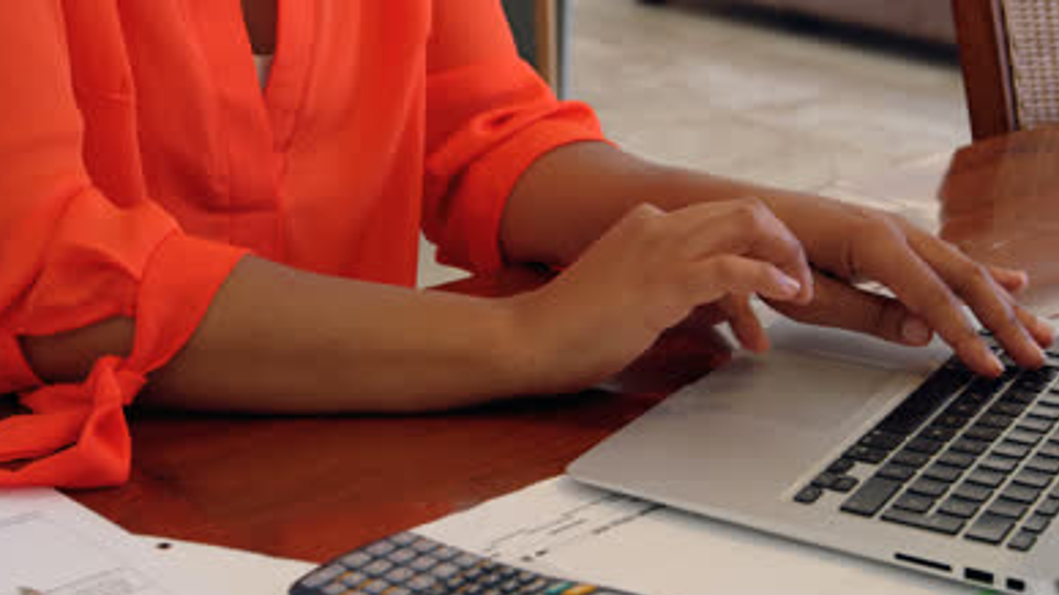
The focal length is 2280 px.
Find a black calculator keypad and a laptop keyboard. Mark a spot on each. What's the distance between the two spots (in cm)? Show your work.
Black calculator keypad: at (440, 590), depth ≈ 86.1 cm
Laptop keyboard: at (983, 448), depth ≈ 97.5 cm
Difference in the image plane ≈ 23.1 cm
Depth difference = 97.5 - 86.1 = 11.4 cm
Straight-line distance = √(difference in the image plane² + depth difference²) = √(23.1² + 11.4²) = 25.8 cm
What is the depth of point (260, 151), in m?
1.23
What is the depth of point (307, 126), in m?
1.26
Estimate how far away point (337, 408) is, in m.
1.04
